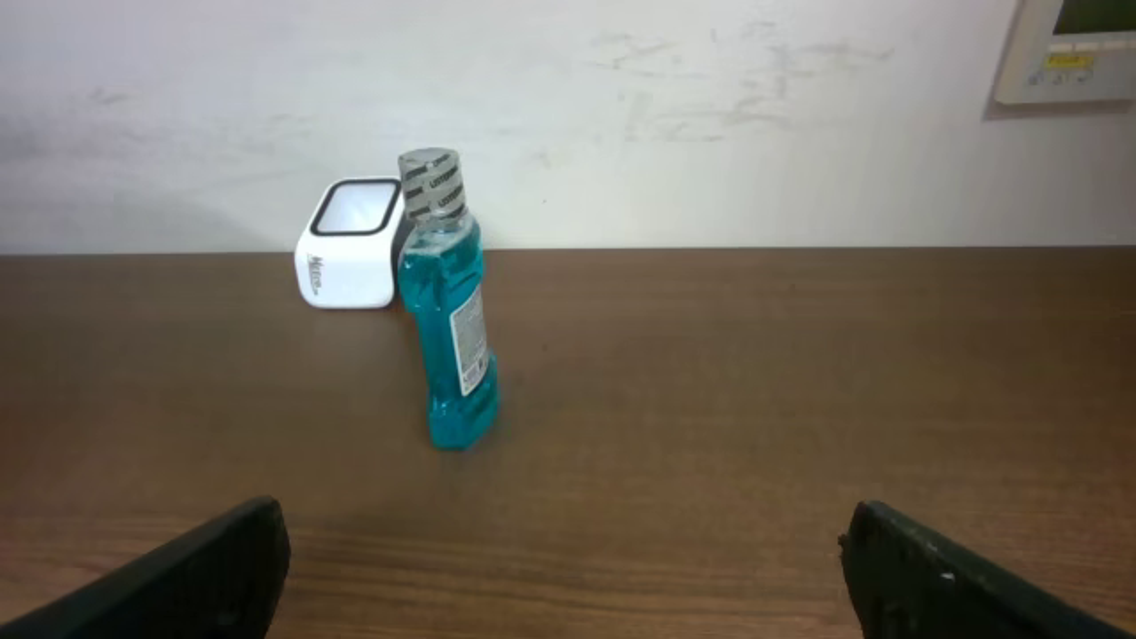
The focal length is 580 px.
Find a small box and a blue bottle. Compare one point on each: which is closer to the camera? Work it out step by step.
Small box: pixel (348, 247), depth ≈ 50.8 cm
Blue bottle: pixel (444, 265), depth ≈ 29.9 cm
Comparison: 29.9 < 50.8
Answer: blue bottle
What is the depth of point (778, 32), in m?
0.520
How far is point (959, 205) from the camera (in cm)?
57.9
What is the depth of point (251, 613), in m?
0.085
